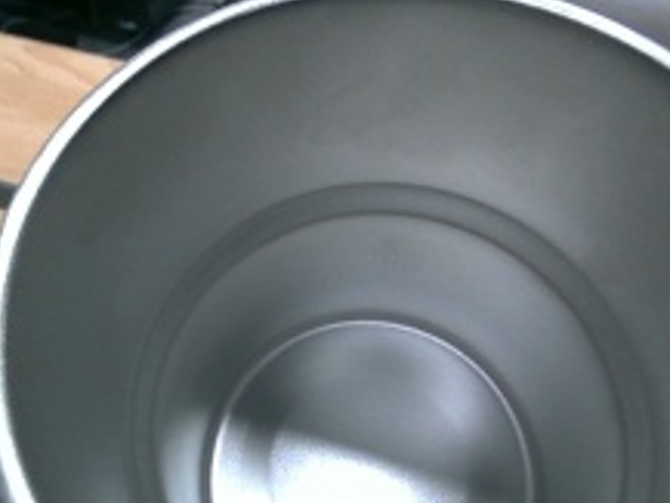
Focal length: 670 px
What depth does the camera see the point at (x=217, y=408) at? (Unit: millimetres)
117

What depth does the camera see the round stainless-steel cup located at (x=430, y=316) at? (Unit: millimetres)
123

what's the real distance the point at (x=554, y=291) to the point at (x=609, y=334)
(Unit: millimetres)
11

